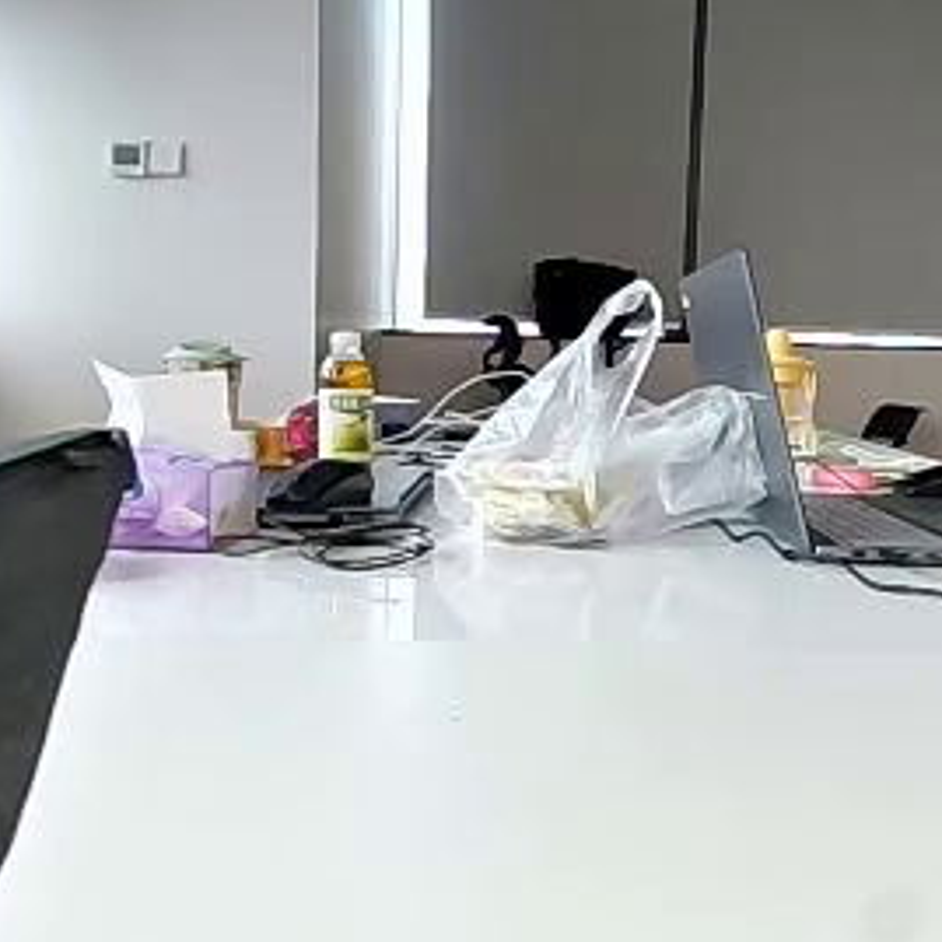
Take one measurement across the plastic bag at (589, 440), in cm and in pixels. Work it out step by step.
Actual span ≈ 17.2 cm
Opposite edges: (532, 383), (675, 526)
Apparent span = √((675 − 532)² + (526 − 383)²) = 202 px
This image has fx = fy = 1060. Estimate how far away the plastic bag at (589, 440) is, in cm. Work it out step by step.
Distance from the camera = focal length × actual span / apparent span = 1060 × 17.2 / 202 = 90.3 cm
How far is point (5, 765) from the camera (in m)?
0.077
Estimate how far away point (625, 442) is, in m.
0.883
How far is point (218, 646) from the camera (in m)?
0.521
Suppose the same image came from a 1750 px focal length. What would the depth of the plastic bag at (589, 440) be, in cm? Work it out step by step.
Distance from the camera = focal length × actual span / apparent span = 1750 × 17.2 / 202 = 149.0 cm
